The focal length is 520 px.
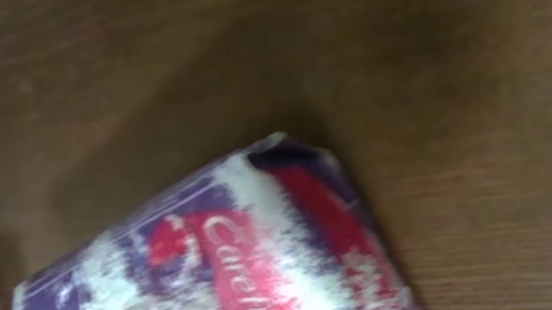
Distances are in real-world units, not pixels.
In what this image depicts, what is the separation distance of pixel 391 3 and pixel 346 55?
0.072 feet

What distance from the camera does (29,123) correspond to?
254 mm

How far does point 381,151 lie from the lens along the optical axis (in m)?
0.176

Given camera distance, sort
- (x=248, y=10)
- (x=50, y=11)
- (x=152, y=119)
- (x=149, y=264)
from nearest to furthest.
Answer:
(x=149, y=264)
(x=248, y=10)
(x=152, y=119)
(x=50, y=11)

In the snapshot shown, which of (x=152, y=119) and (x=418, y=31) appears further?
(x=152, y=119)

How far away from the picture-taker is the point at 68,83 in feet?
0.787

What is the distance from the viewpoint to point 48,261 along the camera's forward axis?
0.846 feet

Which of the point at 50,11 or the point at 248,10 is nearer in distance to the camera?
the point at 248,10

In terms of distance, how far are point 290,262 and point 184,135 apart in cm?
8.7

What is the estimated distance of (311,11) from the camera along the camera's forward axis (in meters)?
0.184

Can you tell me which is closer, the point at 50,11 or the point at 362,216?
the point at 362,216

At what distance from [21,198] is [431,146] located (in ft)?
0.655

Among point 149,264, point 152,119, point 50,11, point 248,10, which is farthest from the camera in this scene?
point 50,11

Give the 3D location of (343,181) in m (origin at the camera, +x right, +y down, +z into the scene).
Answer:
(0.023, 0.009, 0.177)

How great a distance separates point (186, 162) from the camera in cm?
21.4

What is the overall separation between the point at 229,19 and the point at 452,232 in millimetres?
111

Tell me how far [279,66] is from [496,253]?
99mm

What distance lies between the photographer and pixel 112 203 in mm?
235

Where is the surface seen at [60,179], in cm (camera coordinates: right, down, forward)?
(-9.9, 1.2, 24.8)

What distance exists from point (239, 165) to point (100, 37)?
0.109 meters

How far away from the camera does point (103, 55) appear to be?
229 mm

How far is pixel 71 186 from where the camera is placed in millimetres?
246

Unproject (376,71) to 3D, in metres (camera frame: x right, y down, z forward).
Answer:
(0.034, -0.028, 0.175)
